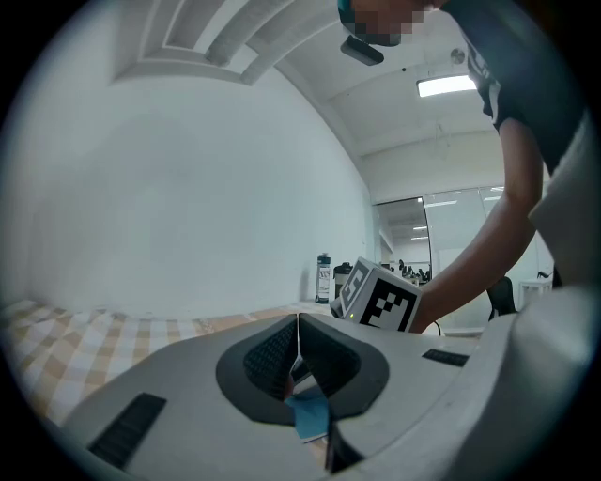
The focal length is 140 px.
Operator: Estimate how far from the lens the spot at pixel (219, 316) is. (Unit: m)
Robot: 0.390 meters
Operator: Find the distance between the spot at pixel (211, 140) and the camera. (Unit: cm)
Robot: 41.6 centimeters
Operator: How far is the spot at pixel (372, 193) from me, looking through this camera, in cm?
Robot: 259.3 centimeters
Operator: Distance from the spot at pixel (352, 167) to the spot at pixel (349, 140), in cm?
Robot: 99.7 centimeters
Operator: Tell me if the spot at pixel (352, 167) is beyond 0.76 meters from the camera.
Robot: Yep
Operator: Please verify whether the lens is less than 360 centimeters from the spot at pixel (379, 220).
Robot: Yep
